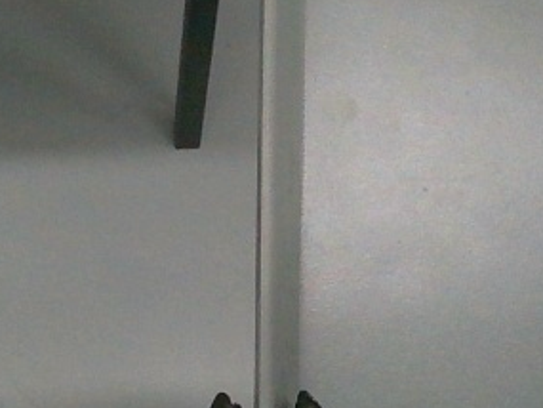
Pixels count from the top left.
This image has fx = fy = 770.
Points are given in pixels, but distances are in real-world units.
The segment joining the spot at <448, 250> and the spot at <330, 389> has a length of 28 mm.
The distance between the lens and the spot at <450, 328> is 114 mm.
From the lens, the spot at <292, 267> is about 125 mm away.
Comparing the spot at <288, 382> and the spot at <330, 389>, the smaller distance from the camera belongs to the spot at <288, 382>.
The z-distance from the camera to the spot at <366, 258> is 118 mm.
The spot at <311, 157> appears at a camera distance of 128 mm.
